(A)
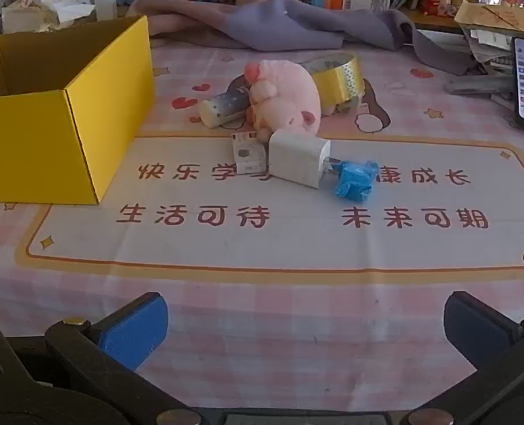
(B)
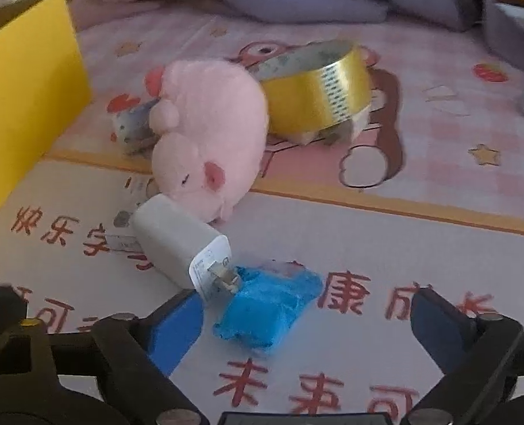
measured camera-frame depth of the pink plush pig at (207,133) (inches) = 9.6
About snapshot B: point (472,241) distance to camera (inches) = 9.5
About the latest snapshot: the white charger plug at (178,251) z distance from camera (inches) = 8.3
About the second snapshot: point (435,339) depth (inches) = 4.2
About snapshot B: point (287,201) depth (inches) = 11.0
